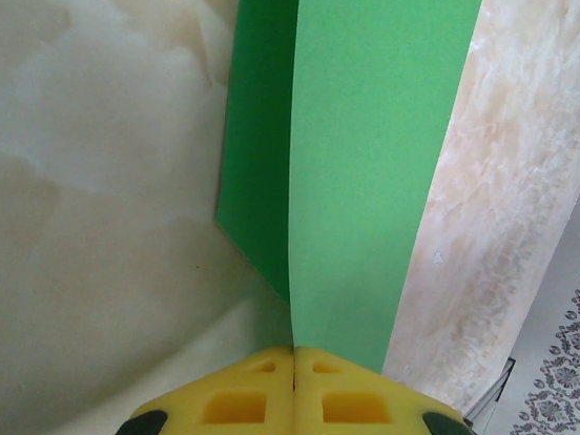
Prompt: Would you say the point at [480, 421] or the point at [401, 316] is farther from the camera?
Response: The point at [480, 421] is more distant.

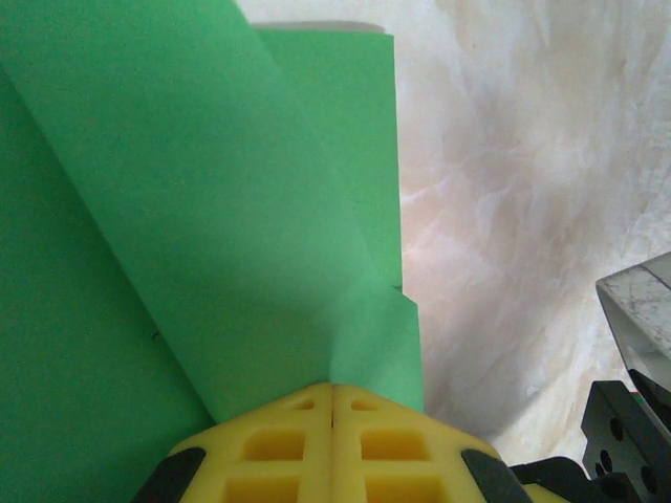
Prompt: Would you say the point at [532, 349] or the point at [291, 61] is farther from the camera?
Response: The point at [532, 349] is more distant.

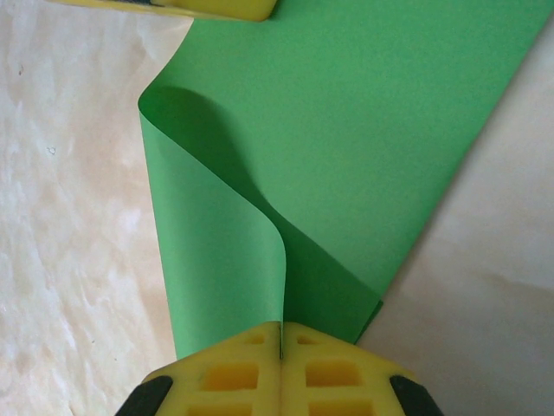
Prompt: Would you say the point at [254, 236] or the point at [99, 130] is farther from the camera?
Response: The point at [99, 130] is more distant.

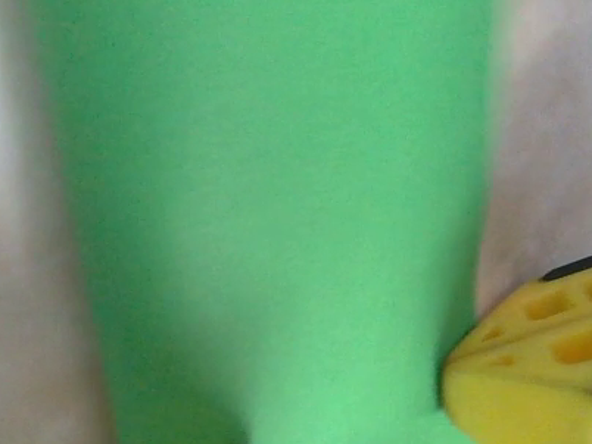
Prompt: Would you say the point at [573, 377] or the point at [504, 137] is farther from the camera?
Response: The point at [504, 137] is more distant.

